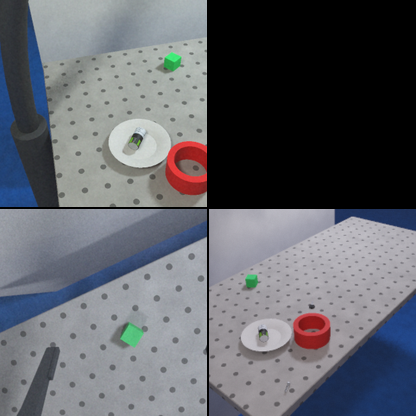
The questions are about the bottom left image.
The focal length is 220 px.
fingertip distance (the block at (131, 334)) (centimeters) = 30.1
